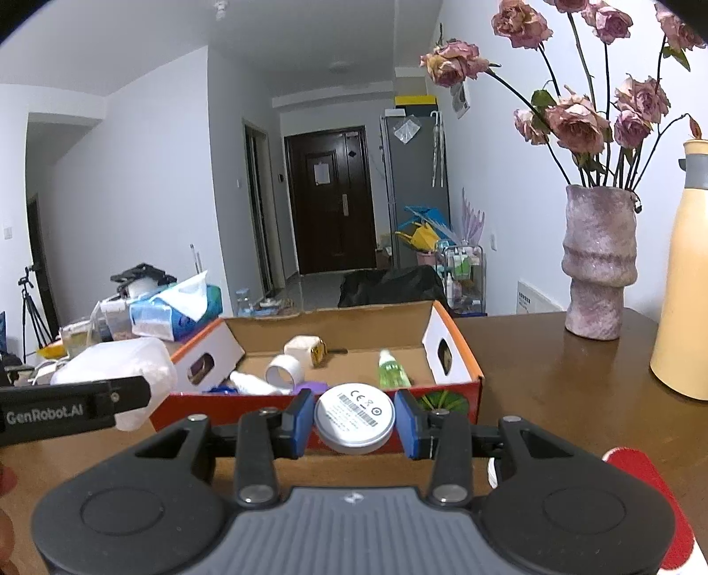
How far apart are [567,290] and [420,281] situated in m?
0.705

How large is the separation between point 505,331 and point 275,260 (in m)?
3.720

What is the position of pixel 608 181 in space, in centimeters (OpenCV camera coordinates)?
(37.0, -20.3, 34.5)

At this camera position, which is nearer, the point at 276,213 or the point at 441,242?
the point at 441,242

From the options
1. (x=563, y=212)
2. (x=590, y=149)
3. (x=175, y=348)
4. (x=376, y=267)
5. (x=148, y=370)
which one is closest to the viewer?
(x=148, y=370)

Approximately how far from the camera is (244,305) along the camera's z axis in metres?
2.877

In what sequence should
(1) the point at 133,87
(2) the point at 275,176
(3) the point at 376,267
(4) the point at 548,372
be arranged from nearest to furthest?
(4) the point at 548,372
(1) the point at 133,87
(2) the point at 275,176
(3) the point at 376,267

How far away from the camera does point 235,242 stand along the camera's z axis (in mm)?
2892

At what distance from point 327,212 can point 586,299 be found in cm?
446.1

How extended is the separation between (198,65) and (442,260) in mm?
2704

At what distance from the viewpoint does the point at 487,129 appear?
1474 mm

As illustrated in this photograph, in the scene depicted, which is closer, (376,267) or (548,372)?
(548,372)

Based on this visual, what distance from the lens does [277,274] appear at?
12.989 feet

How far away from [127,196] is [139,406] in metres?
3.323

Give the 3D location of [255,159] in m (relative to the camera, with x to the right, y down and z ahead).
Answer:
(-1.203, -1.934, 3.518)

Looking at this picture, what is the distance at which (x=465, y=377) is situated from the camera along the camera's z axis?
280 mm

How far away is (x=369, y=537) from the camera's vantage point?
4.5 centimetres

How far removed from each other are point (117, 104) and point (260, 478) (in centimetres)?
384.7

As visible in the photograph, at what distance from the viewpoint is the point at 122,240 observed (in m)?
2.567

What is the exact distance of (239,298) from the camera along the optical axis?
9.283 ft

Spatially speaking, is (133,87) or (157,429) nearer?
(157,429)

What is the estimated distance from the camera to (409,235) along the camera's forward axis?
8.838 feet

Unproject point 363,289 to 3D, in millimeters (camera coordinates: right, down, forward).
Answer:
(36, -143, 1535)
